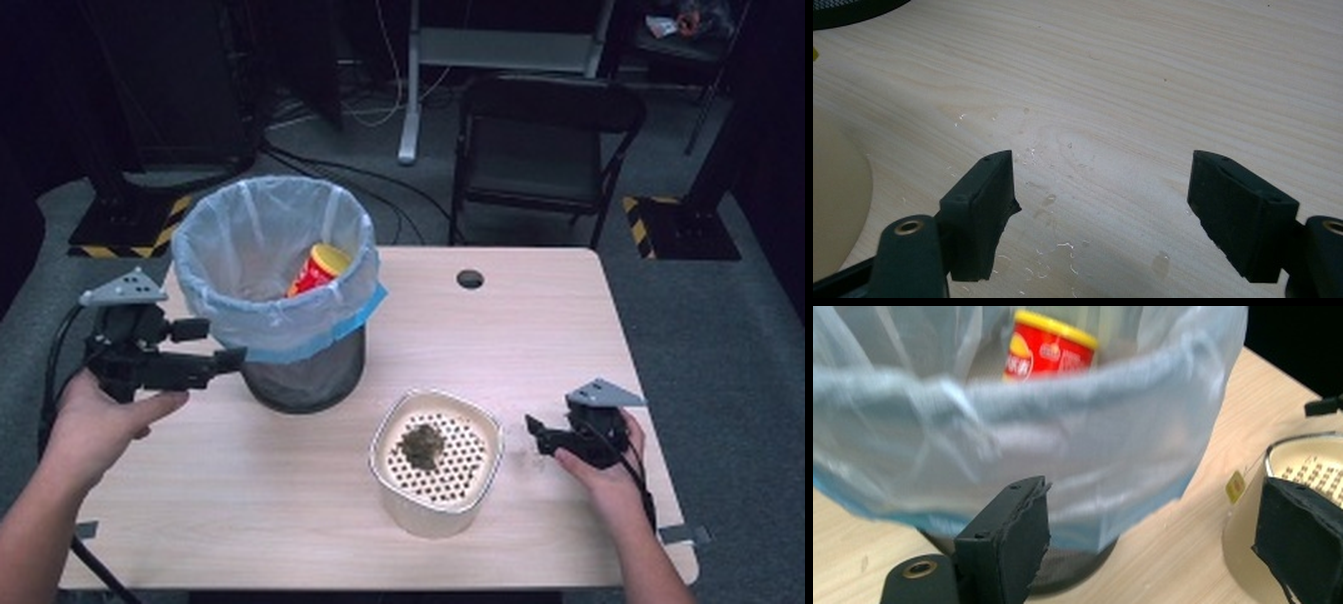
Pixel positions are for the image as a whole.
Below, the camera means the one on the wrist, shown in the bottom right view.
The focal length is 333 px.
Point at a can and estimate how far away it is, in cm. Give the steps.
Position in the image: (1045, 346)
Edge pixels: (1011, 343), (1093, 360)
Apparent size = √((1093 - 1011)² + (360 - 343)²) = 84 px
Physical size ≈ 5.7 cm
Depth = focal length × physical size / apparent size = 333 × 5.7 / 84 = 22.6 cm
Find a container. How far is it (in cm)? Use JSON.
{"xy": [1336, 483], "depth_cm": 32.6}
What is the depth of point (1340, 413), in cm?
57.6
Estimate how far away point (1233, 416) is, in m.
0.532
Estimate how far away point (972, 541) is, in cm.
6.7
